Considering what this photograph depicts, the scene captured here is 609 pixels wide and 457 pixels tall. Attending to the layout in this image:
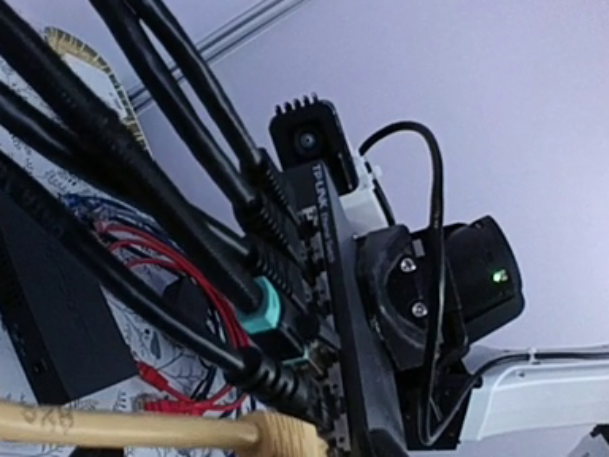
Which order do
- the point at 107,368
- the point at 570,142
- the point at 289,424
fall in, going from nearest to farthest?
1. the point at 289,424
2. the point at 107,368
3. the point at 570,142

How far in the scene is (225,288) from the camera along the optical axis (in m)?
0.111

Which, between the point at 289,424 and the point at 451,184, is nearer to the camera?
the point at 289,424

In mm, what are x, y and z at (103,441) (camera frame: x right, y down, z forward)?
(-28, 31, 70)

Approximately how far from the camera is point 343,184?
278mm

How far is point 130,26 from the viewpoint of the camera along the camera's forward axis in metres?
0.100

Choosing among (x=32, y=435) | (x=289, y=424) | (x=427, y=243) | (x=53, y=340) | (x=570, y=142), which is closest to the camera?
(x=32, y=435)

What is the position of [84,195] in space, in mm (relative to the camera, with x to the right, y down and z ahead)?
(-218, -30, 505)

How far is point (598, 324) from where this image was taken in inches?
26.49

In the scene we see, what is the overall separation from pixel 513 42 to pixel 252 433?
792mm

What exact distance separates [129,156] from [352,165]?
201mm

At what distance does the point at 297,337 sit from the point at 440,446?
0.931ft

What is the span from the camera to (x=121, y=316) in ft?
1.551

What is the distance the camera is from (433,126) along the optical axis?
0.760 m

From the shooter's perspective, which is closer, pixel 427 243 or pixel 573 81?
pixel 427 243

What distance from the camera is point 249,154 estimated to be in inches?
5.39

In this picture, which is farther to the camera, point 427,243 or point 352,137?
point 352,137

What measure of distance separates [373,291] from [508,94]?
2.132 feet

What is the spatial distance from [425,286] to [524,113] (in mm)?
581

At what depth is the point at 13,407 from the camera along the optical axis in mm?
60

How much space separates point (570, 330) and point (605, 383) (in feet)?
1.153

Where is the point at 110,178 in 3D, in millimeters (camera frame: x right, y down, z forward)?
(-33, -8, 89)

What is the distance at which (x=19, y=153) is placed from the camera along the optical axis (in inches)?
17.37
